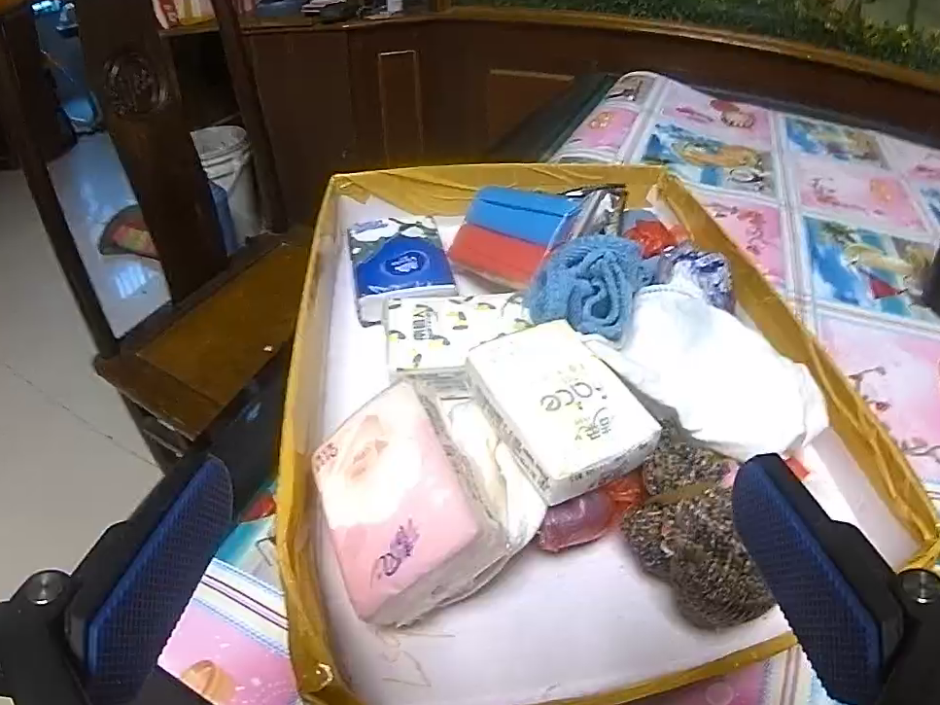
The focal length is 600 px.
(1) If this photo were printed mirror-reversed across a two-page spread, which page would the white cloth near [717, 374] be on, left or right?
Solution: left
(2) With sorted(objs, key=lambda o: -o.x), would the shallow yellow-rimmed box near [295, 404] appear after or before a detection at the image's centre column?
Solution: after
